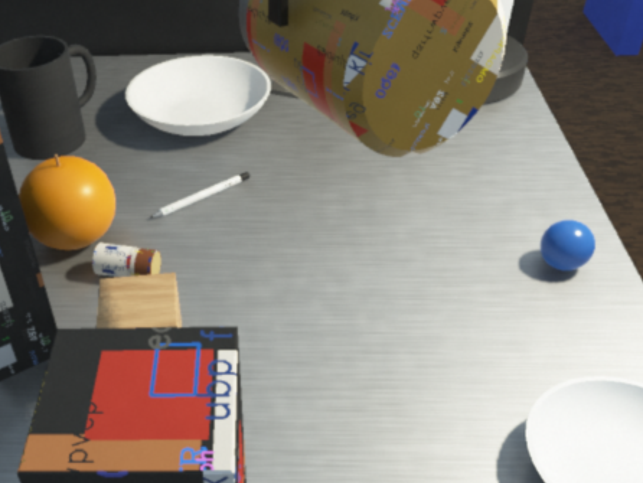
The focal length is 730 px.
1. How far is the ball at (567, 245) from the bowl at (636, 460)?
177 mm
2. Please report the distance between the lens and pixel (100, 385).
246 mm
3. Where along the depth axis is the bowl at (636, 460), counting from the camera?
473 mm
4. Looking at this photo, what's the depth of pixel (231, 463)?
225 mm
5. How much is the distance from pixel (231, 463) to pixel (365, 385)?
296 mm
